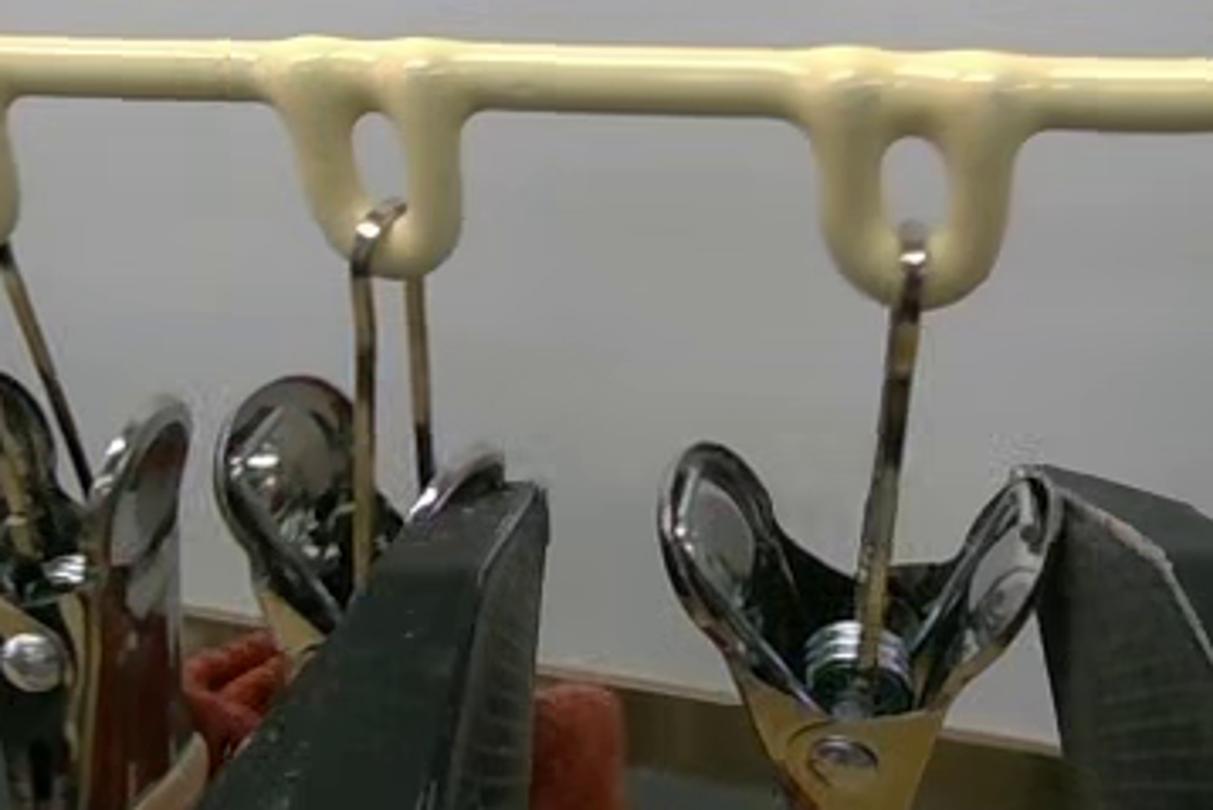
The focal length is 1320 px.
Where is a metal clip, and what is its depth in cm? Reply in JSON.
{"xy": [848, 665], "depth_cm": 10.6}
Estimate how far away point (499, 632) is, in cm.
8.2
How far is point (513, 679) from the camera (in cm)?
8.3
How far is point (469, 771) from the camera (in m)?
0.070
